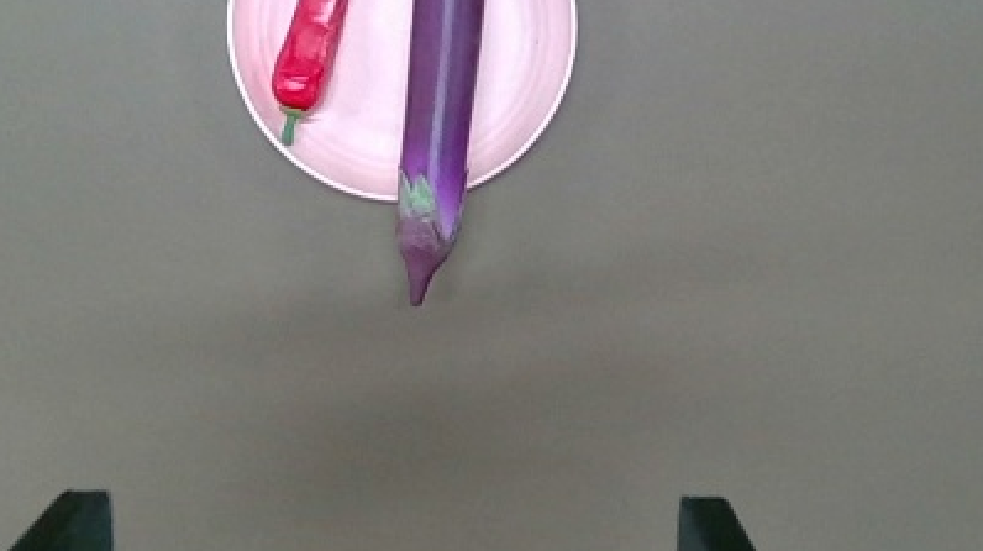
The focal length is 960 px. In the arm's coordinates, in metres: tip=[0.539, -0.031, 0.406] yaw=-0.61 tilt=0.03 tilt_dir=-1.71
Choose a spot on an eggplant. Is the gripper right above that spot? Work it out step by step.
Eggplant: at (443, 33)
Spot straight below the gripper: (432, 198)
Gap right in the image ≈ 0.007 m
Gap up in the image ≈ 0.086 m
Image right, in the arm's axes = (cos(yaw), sin(yaw)) = (cos(-0.61), sin(-0.61)) = (0.820, -0.573)
Image up, in the arm's axes = (-sin(yaw), cos(yaw)) = (0.573, 0.820)
Move = gap right × image right + gap up × image up = 0.007 × (0.820, -0.573) + 0.086 × (0.573, 0.820) = (0.055, 0.067) m
Goal = tip + move = (0.539, -0.031) + (0.055, 0.067) = (0.594, 0.036) m
Length of the move = √(0.055² + 0.067²) = 0.087 m
Lined up (within 0.02 m)? 0.087 ≥ 0.02, so no
